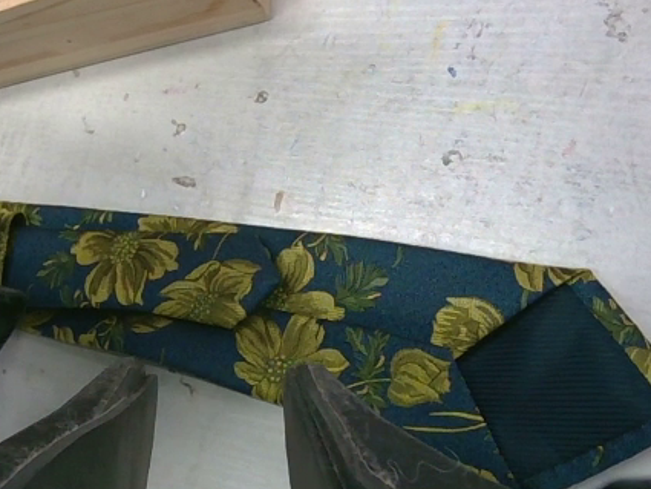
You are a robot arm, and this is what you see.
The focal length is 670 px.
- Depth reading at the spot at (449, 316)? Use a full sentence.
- From where the picture was taken, the spot at (449, 316) is about 0.216 m away.
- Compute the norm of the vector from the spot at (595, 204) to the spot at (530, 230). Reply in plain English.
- Straight-line distance, the spot at (595, 204) to the spot at (530, 230): 0.020 m.
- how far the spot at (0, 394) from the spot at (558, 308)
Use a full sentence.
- Measured point to point, the spot at (0, 394) and the spot at (558, 308) are 0.224 m apart.
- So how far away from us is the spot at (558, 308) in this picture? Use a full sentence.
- The estimated depth of the spot at (558, 308) from the camera is 0.208 m.
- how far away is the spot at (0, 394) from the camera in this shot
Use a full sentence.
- From the look of it, the spot at (0, 394) is 0.270 m from the camera.
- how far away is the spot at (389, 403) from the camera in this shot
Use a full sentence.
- From where the picture was taken, the spot at (389, 403) is about 0.215 m away.
